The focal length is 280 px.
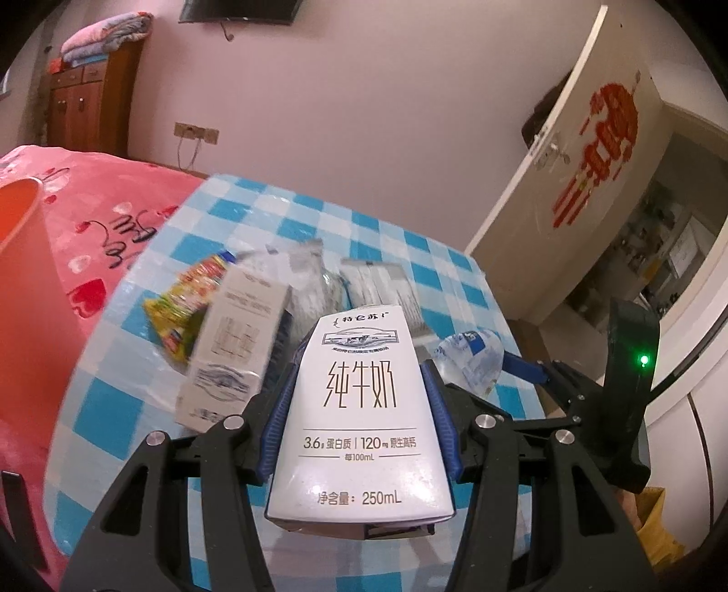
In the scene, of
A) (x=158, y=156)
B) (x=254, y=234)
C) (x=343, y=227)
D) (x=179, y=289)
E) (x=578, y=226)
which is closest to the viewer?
(x=179, y=289)

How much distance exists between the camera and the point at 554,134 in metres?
0.785

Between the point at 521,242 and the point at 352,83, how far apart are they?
1.151 meters

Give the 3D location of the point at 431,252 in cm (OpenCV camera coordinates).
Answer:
(14.2, -8.9, 54.3)

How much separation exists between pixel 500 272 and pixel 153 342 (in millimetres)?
1478

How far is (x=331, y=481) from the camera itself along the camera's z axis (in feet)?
0.231

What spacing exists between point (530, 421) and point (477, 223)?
1.625 metres

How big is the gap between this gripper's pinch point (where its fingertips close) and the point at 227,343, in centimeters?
10.5

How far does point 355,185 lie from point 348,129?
1.059ft

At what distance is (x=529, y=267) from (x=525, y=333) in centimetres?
56.6

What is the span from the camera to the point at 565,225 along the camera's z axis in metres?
1.143

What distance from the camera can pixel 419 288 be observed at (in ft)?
1.422

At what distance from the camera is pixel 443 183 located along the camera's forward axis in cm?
140.2

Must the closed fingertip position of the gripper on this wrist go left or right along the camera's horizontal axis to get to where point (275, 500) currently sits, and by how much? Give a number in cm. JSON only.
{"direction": "left", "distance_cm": 2.5}

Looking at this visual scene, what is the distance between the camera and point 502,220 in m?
1.092

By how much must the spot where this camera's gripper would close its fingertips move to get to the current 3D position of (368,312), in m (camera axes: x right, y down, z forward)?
(0.005, -0.026, 0.029)

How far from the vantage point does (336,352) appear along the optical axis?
0.129 metres

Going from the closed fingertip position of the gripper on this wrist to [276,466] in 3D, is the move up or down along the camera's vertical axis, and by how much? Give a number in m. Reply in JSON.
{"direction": "down", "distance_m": 0.019}

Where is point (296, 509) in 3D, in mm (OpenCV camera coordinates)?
(-18, 62, 62)

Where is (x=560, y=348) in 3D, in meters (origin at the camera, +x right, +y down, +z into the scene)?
(1.582, 0.406, 1.765)

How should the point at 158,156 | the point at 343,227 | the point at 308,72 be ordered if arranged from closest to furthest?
the point at 343,227 → the point at 308,72 → the point at 158,156

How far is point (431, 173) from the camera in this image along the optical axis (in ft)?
4.503

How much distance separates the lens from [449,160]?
1.313 m

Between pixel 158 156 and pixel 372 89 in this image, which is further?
pixel 158 156

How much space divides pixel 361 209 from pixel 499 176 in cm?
83.3

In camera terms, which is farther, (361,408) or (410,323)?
(410,323)
